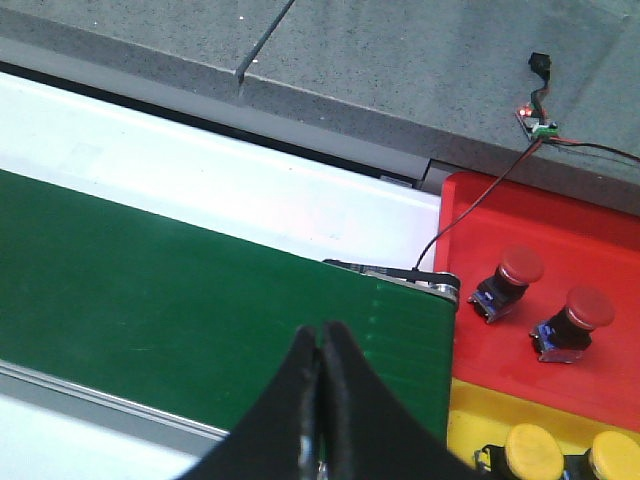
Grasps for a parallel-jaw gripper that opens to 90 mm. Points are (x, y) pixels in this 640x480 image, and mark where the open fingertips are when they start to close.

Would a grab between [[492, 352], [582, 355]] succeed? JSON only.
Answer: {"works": false, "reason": "finger_hits_object"}

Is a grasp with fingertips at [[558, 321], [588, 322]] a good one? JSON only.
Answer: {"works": false, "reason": "too_narrow"}

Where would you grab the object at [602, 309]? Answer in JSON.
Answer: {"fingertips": [[530, 319], [616, 325]]}

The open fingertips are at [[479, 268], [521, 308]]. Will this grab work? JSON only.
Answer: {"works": true}

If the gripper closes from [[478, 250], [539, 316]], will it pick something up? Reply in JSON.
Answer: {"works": true}

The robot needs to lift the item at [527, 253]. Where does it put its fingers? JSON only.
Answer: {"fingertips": [[479, 262], [538, 301]]}

